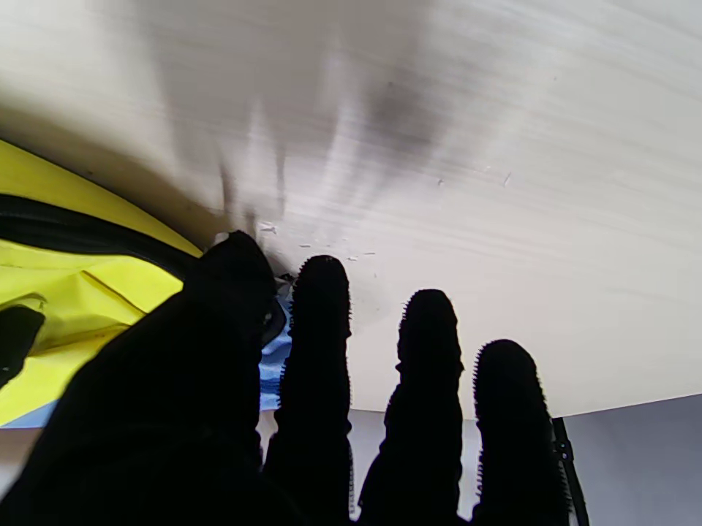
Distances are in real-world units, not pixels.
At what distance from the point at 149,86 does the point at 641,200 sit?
194 millimetres

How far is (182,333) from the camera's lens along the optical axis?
0.070 metres

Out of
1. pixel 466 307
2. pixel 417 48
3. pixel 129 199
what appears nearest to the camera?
pixel 417 48

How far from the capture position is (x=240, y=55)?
0.116 metres

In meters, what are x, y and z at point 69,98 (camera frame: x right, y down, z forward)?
(-0.095, -0.055, 0.127)

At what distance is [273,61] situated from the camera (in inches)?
4.65

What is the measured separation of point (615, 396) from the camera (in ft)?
1.688

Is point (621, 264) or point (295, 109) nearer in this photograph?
point (295, 109)

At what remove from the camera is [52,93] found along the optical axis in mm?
126

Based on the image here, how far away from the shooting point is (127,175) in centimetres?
16.1

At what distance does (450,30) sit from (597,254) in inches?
6.13

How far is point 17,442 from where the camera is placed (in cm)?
52.1

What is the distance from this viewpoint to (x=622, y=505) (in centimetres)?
72.4

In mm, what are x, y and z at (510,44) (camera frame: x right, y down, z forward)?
(43, -60, 115)

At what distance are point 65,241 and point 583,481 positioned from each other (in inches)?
37.46

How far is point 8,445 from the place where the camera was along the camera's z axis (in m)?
0.518

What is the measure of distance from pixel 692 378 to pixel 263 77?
52.1 centimetres

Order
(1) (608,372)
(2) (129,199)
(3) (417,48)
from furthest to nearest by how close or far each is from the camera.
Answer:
(1) (608,372) → (2) (129,199) → (3) (417,48)

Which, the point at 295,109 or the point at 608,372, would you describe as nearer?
the point at 295,109

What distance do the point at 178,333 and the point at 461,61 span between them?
0.107m

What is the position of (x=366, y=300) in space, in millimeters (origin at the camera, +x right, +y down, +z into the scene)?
(10, 26, 273)

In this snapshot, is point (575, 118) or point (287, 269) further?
point (287, 269)

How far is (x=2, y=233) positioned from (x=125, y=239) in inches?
1.51
